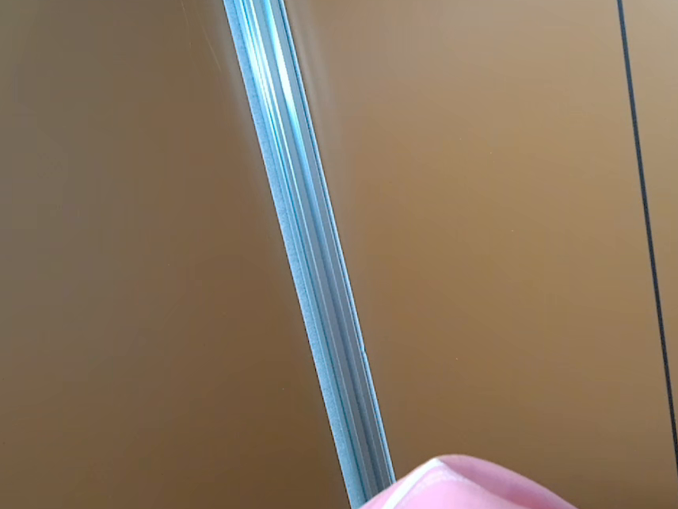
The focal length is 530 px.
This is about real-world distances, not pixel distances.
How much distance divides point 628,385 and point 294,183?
1.232ft

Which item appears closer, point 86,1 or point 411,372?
point 86,1

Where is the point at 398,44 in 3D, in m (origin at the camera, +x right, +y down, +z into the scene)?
(0.054, -0.168, 0.476)

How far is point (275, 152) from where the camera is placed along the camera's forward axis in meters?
0.584

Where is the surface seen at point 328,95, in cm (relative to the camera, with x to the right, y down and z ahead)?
(-0.7, -14.7, 55.9)

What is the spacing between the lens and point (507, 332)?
44.6cm

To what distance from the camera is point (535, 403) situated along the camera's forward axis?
437 millimetres

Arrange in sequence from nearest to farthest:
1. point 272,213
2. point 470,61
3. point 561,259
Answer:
point 561,259
point 470,61
point 272,213

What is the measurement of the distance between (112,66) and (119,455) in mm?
317

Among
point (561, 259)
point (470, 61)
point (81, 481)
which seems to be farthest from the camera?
point (81, 481)

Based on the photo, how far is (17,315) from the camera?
1.477 ft

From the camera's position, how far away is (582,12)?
0.347m

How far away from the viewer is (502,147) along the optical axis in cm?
41.4

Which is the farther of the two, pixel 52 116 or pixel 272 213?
pixel 272 213

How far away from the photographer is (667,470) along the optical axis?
35.6 centimetres

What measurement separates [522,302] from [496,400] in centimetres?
10.0

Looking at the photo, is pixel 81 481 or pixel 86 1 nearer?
pixel 81 481

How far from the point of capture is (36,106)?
0.468m

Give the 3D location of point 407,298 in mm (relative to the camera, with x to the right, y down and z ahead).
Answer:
(71, 43, 535)

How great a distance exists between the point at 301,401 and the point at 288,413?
0.020m

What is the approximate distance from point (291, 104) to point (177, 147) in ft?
0.403

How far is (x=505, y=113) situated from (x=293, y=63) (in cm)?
25.2

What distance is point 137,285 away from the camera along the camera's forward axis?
1.653 ft
